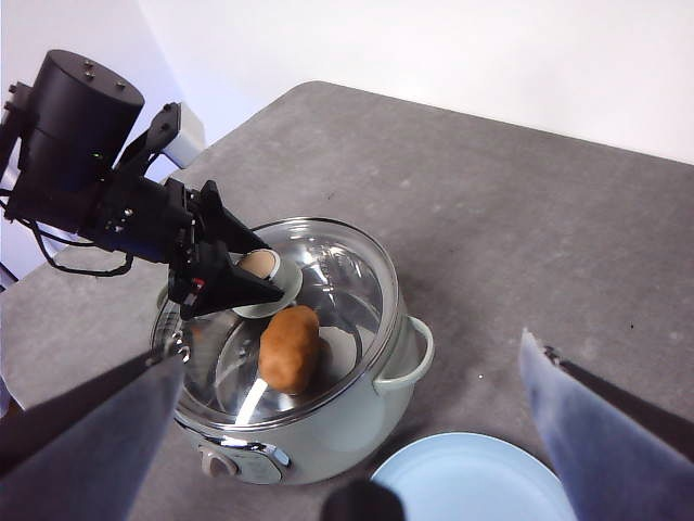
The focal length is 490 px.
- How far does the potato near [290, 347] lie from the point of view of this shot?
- 46.7cm
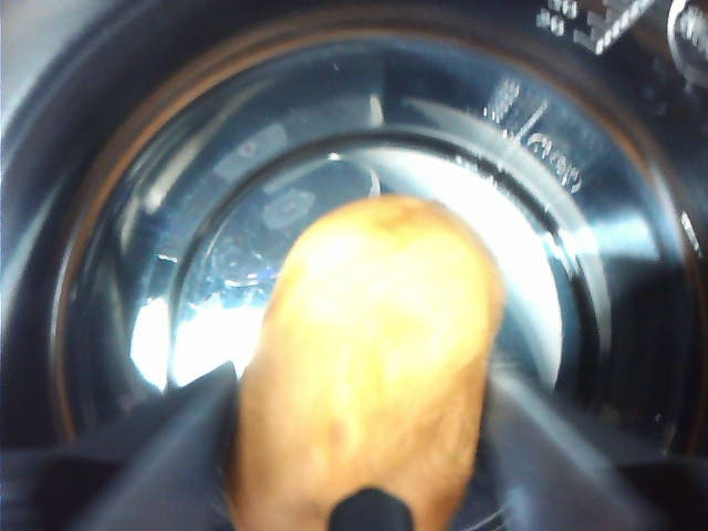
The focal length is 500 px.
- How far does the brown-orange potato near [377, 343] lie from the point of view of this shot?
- 9.6cm
